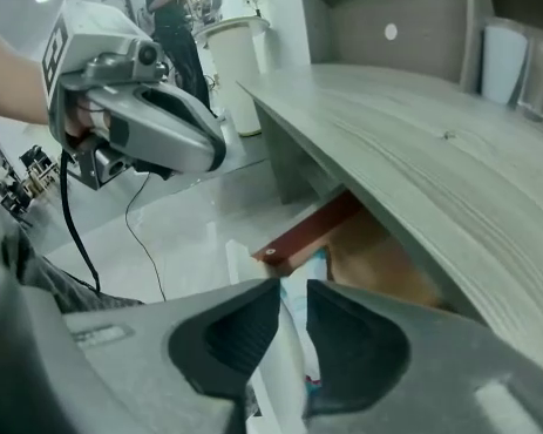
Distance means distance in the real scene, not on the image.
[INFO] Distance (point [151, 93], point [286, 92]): 0.214 m
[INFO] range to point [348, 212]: 0.214 m
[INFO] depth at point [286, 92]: 0.250 m
